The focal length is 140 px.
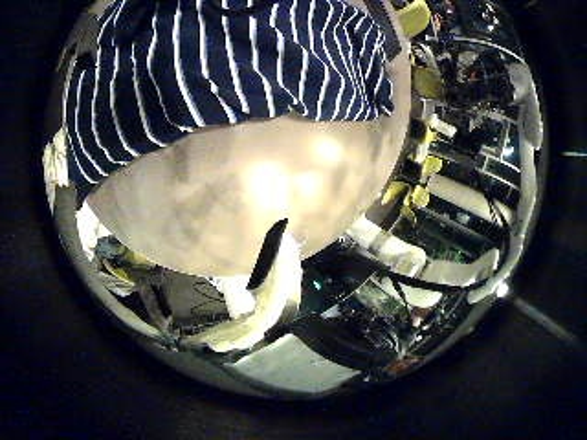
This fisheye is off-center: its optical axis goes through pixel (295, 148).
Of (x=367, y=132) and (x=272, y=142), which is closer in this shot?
(x=272, y=142)

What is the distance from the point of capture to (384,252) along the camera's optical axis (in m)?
0.321

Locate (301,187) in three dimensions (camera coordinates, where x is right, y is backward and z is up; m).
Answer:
(0.010, -0.227, -0.066)

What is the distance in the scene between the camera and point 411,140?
2.463 metres

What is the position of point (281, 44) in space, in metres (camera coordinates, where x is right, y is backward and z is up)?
(-0.014, -0.121, 0.106)

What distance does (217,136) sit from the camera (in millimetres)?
144

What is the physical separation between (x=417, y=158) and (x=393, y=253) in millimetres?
3613

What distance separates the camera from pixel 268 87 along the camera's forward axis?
128 mm

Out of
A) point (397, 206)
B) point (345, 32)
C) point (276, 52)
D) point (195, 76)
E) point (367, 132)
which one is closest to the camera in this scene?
point (195, 76)

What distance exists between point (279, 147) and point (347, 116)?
0.401 ft

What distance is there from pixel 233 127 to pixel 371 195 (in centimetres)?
41.5

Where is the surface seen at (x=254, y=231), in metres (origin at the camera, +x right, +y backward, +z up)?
(-0.068, -0.201, -0.137)

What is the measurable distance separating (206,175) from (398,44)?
0.574 m

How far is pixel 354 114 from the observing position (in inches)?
8.61

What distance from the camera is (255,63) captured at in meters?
0.133

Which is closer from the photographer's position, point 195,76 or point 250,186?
point 195,76

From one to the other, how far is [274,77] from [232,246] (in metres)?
0.260

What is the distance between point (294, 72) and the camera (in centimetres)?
14.8

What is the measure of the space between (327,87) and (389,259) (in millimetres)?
515

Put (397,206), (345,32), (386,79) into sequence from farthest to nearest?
(397,206) > (386,79) > (345,32)

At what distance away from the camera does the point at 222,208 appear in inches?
6.55

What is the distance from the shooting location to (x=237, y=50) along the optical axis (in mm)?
119

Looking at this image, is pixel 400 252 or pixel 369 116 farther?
pixel 400 252
